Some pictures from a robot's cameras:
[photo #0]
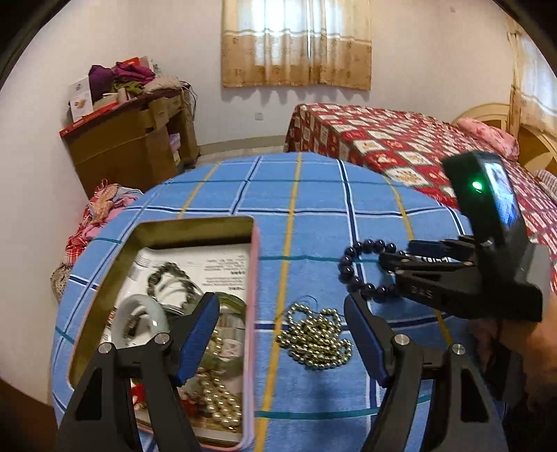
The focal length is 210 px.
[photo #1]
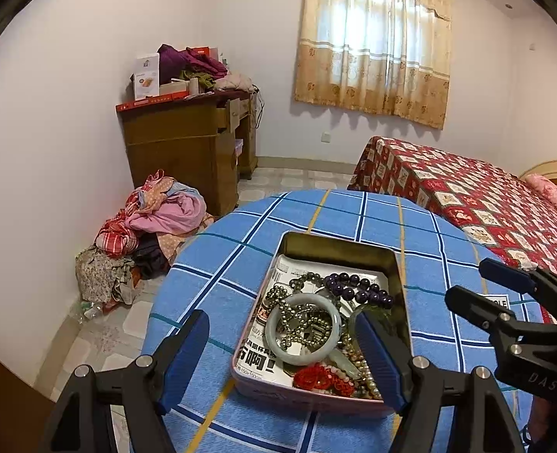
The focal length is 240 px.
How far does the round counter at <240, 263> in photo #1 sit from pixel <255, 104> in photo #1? roughly 2.012 m
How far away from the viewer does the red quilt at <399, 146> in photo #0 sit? roughly 0.518 m
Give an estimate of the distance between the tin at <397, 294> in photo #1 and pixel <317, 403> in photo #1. roughly 0.153 m
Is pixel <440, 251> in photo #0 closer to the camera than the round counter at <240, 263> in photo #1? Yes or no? yes
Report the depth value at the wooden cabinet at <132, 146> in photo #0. roughly 0.841 m
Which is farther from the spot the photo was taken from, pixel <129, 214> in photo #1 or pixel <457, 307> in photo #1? pixel <129, 214> in photo #1
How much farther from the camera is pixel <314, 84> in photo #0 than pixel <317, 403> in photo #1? 1.584 m
